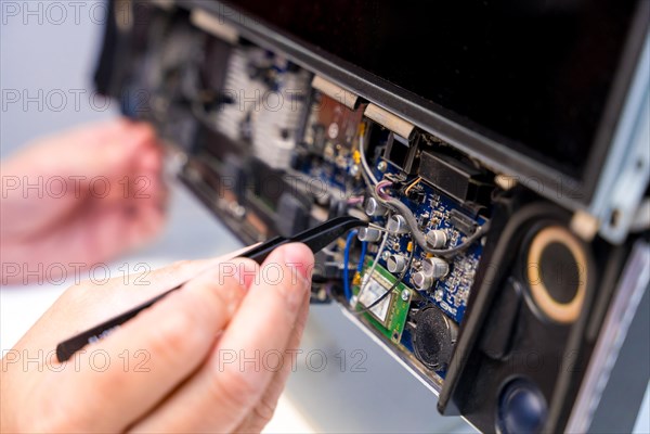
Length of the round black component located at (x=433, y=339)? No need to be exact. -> About 22 millimetres.
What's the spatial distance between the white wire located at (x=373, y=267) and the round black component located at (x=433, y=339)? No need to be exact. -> About 40 millimetres.
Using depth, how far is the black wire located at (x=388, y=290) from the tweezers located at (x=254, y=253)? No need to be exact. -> About 62 millimetres.
